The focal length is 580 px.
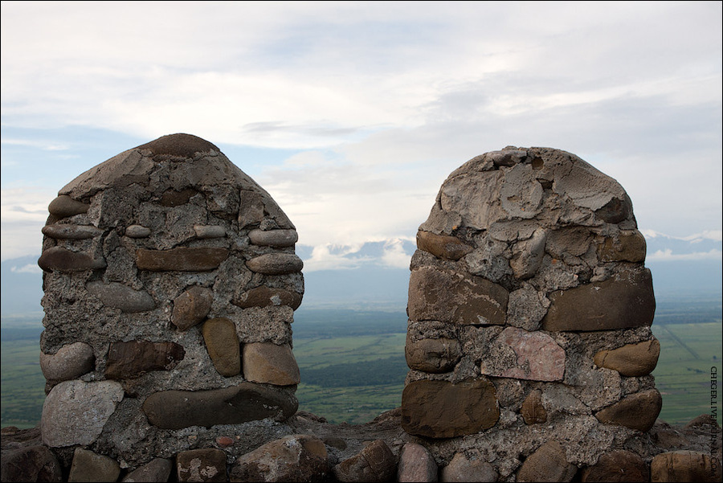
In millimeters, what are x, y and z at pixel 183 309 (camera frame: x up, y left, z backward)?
(-396, 1044, -3430)

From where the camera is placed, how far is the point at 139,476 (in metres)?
3.23

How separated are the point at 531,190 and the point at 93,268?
2577 millimetres

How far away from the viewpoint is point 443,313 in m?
3.41

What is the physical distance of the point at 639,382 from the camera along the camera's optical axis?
3.32m

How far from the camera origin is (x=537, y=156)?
11.3 ft

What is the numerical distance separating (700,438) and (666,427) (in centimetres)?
20

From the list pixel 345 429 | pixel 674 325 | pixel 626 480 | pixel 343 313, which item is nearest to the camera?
pixel 626 480

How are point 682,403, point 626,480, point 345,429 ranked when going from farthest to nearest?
point 682,403, point 345,429, point 626,480

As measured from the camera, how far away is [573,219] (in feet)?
11.0

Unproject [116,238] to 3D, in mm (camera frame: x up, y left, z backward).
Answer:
(19, 1440, -3430)

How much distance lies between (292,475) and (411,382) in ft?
2.79

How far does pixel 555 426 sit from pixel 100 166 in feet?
10.2

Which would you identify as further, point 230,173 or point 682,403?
point 682,403

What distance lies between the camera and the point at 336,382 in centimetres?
1750

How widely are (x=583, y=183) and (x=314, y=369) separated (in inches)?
845

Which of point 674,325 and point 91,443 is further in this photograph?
point 674,325

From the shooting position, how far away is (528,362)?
3354 mm

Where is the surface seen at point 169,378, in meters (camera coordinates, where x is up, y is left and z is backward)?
(-0.80, 1.13, -3.43)

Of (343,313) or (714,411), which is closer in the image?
(714,411)

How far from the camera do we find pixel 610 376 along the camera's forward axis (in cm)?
332

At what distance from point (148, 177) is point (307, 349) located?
3146 cm

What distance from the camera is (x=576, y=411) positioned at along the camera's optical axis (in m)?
3.33
